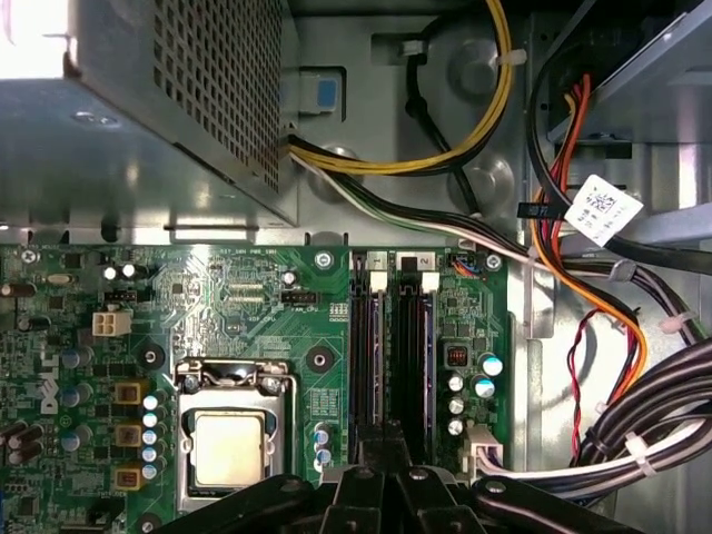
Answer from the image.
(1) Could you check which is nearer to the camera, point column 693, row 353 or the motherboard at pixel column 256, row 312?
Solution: Pretty sure it's point column 693, row 353.
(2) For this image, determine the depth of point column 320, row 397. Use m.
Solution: 0.188 m or so.
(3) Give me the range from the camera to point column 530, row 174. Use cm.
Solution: Roughly 19.2 cm from the viewpoint.
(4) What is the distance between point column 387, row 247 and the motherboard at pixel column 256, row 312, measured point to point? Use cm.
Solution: My estimate is 6.3 cm.
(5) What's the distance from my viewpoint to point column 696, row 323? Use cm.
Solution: Estimated at 14.1 cm.
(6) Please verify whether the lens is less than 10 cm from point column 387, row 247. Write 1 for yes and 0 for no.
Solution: 0
